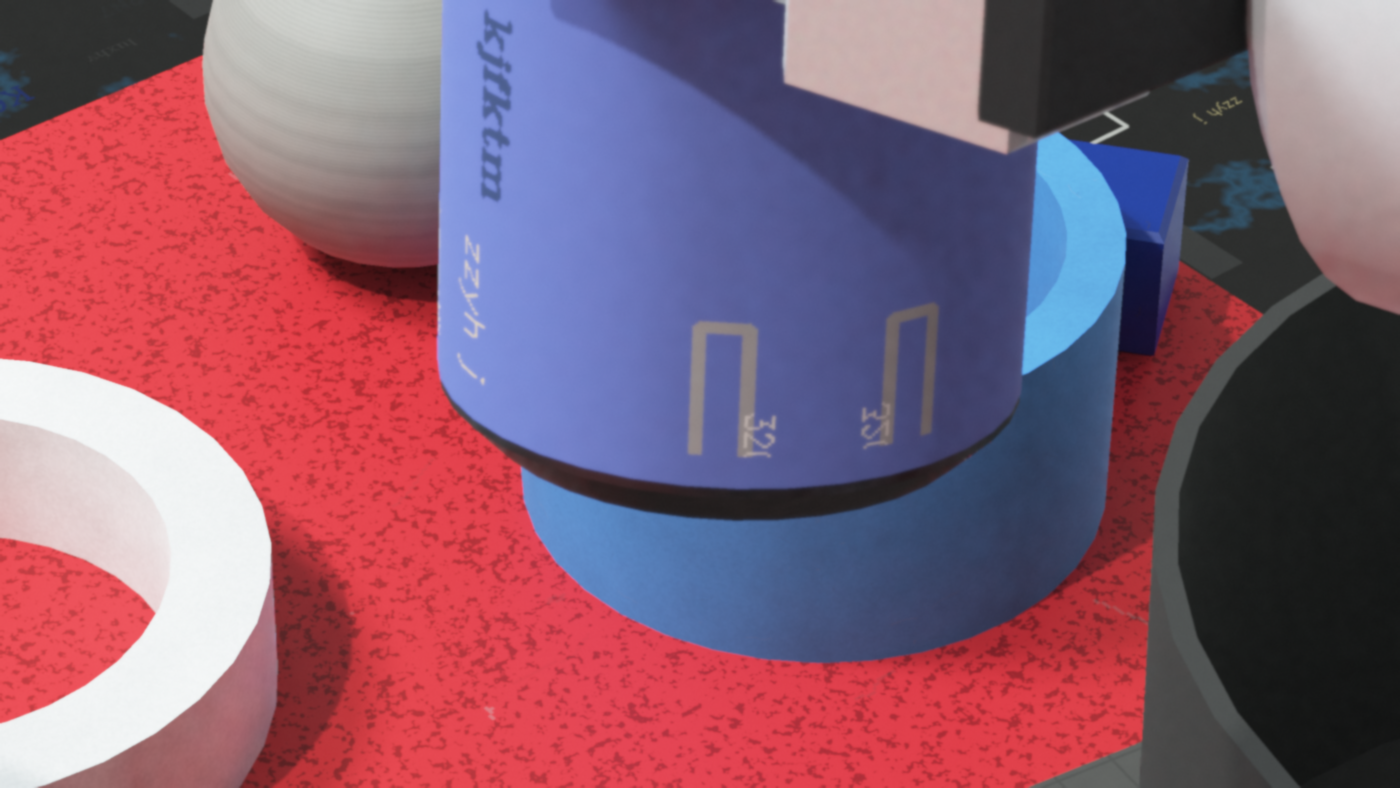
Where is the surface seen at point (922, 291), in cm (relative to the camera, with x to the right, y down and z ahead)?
(1.9, -0.9, 40.1)

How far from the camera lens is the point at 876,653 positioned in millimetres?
718

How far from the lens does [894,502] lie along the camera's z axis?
70.1 cm

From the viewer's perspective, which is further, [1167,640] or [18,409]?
[18,409]

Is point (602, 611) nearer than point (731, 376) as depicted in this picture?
No

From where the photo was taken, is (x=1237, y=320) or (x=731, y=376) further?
(x=1237, y=320)

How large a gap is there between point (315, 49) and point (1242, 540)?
0.192 meters

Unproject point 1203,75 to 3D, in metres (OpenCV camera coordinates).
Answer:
(0.245, -0.155, 2.287)

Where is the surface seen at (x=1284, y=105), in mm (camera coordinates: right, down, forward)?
(42, -21, 339)

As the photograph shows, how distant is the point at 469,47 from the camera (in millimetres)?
402

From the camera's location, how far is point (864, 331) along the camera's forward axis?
0.400m

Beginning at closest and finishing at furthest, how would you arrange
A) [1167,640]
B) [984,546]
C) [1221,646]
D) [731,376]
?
[731,376] < [1167,640] < [1221,646] < [984,546]

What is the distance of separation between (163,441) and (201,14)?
5.311 ft

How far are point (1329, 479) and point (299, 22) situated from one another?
0.645 feet

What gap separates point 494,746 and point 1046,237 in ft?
0.400

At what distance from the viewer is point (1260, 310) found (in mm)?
2134

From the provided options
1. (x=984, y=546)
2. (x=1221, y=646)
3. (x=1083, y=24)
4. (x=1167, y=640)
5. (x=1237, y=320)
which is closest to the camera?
(x=1083, y=24)

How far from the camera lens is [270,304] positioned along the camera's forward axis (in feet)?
2.592

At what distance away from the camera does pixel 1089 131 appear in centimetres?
224.7

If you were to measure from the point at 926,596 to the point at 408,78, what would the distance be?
0.400 ft

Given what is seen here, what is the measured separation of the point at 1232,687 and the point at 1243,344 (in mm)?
59

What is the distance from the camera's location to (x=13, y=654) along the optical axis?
28.26 inches

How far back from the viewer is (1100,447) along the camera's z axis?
2.398ft
